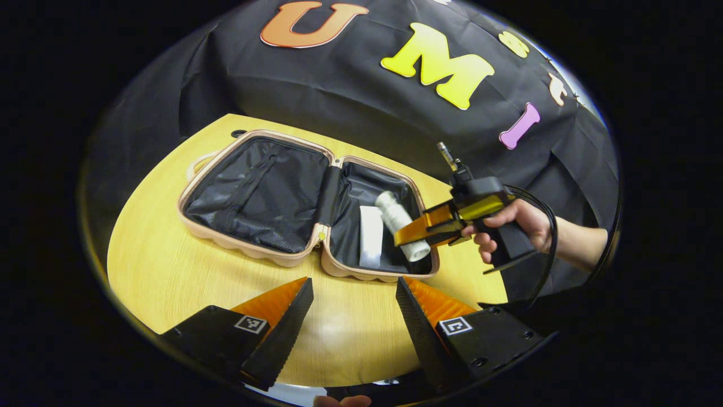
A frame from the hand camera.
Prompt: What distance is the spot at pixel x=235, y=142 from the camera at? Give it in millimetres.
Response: 273 mm

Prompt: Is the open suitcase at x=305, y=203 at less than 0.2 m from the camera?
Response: no

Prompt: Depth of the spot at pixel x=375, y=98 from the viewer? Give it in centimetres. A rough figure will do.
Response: 46 cm

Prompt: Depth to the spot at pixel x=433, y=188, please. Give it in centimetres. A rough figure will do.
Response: 68 cm

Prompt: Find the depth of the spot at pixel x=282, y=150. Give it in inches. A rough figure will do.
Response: 14 in

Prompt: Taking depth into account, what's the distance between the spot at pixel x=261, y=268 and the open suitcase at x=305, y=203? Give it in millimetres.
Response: 148 mm

